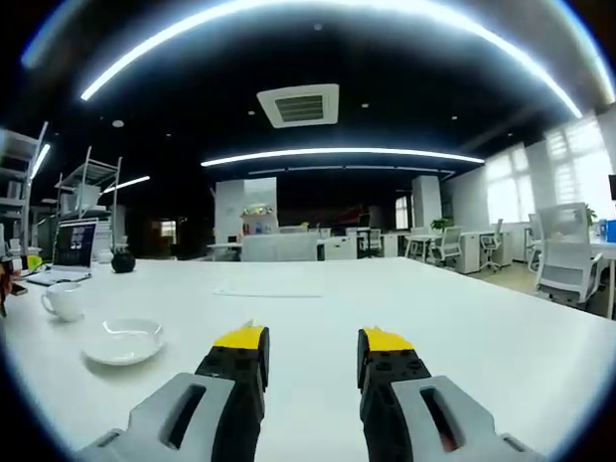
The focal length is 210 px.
Depth-wise, the spot at <403, 224> exceeds the spot at <368, 57> by 363 centimeters.
Depth-wise, the spot at <481, 141> exceeds the spot at <207, 73> by 127 centimeters.
Depth-wise, the spot at <256, 233> exceeds the spot at <420, 334> by 388 centimeters.
The range from the camera to the spot at <469, 148> is 324 centimeters.
Measured point to point, the spot at <368, 57> and the spot at <256, 233> are 357 centimeters apart.
